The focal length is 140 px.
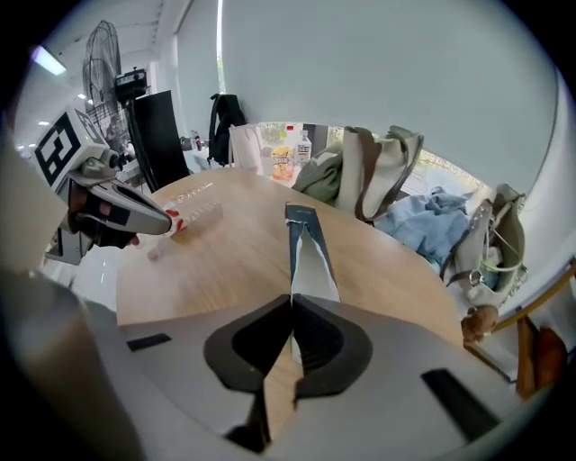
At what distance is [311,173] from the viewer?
37.4 cm

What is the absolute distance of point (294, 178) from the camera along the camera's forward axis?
57.1 centimetres

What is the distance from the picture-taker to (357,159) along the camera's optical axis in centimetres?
27.9

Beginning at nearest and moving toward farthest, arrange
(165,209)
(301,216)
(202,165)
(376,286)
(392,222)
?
(301,216) → (376,286) → (165,209) → (392,222) → (202,165)

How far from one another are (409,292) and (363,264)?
0.295ft

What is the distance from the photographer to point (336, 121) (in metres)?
0.427

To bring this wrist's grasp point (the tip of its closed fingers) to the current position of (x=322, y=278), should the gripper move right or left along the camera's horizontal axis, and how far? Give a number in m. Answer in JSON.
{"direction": "right", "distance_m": 0.037}

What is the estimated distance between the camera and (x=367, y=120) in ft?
1.156

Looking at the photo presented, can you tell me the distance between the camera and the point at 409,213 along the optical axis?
274mm

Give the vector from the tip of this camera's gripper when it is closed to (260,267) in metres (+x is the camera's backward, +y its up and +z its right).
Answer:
(-0.101, -0.006, -0.041)

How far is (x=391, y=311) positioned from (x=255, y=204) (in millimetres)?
348

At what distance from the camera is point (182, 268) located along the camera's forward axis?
0.200 m

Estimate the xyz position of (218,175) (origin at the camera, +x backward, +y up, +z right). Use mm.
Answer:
(-516, 235, -308)

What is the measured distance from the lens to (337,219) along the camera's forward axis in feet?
0.967

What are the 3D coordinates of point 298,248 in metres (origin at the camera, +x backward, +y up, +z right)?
(-0.132, -0.017, 0.007)

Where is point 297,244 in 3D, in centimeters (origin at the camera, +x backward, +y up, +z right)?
(-13.4, -1.4, 0.7)

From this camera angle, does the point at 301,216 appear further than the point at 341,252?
No

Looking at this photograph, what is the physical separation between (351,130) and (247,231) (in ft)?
1.062

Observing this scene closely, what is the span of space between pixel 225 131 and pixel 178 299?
37.26 inches

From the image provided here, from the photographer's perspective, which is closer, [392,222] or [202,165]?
[392,222]

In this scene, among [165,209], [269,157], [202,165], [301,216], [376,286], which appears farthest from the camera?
[202,165]

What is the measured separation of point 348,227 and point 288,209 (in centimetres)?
16.9

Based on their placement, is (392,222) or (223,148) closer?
(392,222)

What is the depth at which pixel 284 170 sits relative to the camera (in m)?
0.545

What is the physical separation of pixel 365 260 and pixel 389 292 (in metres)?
0.064

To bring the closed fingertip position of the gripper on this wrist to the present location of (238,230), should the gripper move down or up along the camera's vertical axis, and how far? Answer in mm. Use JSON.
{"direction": "up", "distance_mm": 54}

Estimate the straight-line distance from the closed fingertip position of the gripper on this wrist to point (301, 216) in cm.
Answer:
8.6
